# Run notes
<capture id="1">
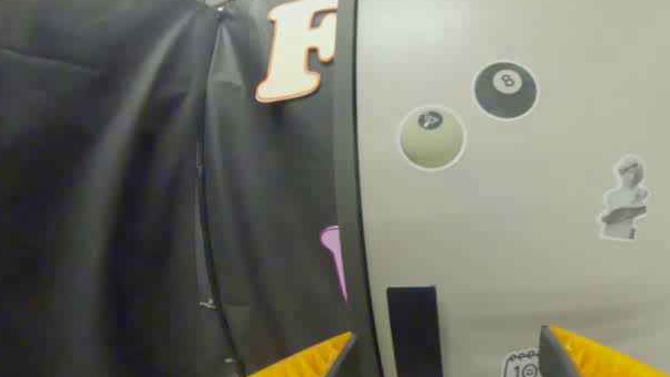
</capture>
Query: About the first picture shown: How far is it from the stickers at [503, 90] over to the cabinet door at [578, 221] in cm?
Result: 10.7
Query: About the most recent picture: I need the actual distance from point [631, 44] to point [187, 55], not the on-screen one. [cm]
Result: 94.9
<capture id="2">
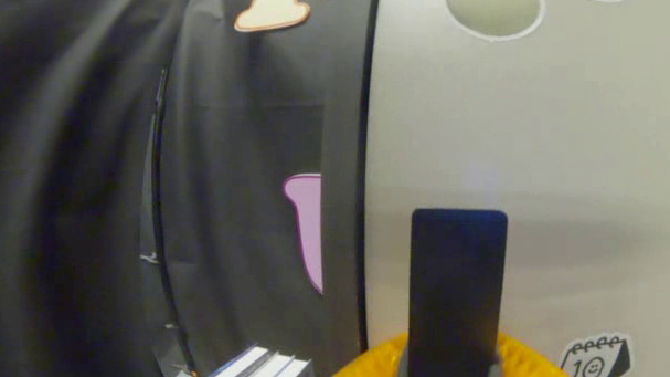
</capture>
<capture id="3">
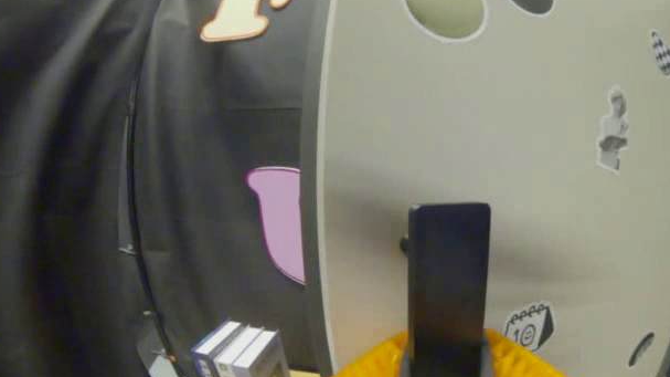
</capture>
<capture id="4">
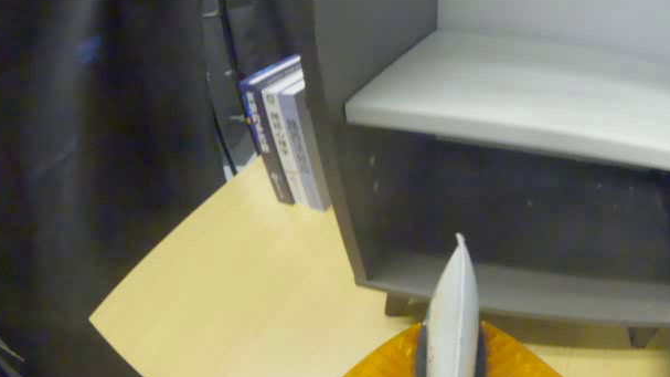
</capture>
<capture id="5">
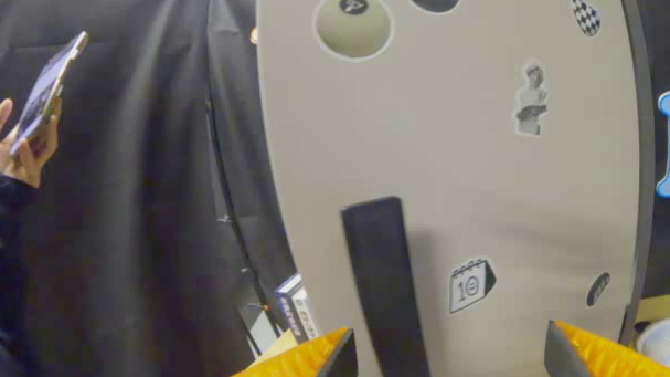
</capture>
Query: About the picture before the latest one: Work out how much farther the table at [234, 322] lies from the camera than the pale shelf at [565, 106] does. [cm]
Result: 26.9
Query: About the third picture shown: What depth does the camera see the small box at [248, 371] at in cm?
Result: 51.8
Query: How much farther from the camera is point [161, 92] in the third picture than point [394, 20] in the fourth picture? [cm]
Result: 47.6
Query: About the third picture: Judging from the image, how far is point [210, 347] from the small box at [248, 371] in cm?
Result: 9.3
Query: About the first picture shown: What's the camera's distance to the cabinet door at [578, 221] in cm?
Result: 17.9
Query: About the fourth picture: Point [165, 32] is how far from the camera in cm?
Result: 71.8
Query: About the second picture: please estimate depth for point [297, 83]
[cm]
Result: 63.9
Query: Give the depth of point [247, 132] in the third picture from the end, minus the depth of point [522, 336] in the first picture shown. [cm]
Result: 55.3
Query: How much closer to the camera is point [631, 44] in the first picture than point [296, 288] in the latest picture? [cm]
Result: 63.7
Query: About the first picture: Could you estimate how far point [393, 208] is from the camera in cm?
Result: 22.6
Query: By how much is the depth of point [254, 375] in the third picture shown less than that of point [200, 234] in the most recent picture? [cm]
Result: 51.8
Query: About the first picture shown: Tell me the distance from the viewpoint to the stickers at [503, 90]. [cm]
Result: 20.3
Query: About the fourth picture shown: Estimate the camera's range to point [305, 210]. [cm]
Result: 65.3
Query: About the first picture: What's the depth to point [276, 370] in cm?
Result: 11.5
